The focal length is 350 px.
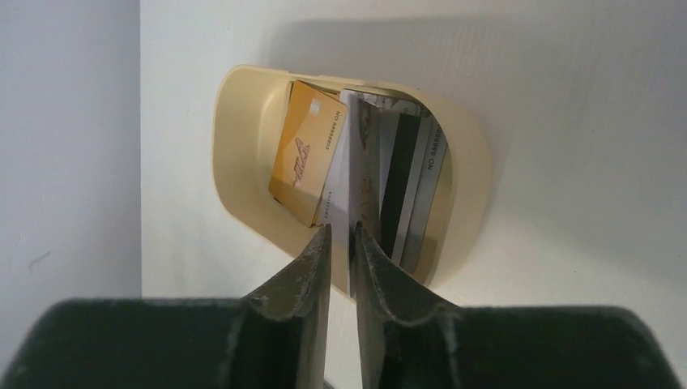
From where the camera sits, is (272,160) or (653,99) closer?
(653,99)

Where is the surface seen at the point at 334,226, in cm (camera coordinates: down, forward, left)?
(2.0, 21.8, 0.7)

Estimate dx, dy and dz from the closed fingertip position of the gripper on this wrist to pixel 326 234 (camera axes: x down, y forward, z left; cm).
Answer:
(-0.2, -1.9, 0.6)

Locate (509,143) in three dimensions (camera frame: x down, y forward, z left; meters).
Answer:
(-0.022, 0.152, -0.071)

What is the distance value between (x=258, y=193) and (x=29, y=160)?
1.334 feet

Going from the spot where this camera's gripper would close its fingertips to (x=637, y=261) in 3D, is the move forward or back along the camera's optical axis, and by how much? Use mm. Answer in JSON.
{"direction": "back", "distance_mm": 24}

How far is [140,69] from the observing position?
466mm

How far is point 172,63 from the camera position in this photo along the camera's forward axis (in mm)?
392

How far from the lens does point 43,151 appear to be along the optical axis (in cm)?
46.6

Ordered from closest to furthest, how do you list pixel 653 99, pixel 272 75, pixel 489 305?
1. pixel 653 99
2. pixel 489 305
3. pixel 272 75

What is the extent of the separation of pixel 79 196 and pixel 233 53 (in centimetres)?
38.4

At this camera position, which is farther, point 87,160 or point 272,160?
point 87,160

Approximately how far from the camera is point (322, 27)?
8.80 inches

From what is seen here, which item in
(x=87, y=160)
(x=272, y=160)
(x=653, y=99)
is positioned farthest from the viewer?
(x=87, y=160)

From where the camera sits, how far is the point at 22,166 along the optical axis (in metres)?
0.456

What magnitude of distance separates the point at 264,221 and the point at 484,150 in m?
0.147

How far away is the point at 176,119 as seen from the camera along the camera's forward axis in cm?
39.9

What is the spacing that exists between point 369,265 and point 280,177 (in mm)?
167

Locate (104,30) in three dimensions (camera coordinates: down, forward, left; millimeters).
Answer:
(-224, 471, 330)

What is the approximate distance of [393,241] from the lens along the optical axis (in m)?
0.188

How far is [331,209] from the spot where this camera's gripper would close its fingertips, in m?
0.070

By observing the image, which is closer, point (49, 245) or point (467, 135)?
point (467, 135)

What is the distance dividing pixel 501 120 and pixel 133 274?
64.8 cm

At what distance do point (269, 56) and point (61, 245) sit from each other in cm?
47.8

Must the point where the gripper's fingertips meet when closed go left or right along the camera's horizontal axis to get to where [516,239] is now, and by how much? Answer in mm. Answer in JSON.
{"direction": "right", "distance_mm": 77}

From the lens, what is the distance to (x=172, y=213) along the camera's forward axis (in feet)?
1.425

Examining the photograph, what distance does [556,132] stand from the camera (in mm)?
139
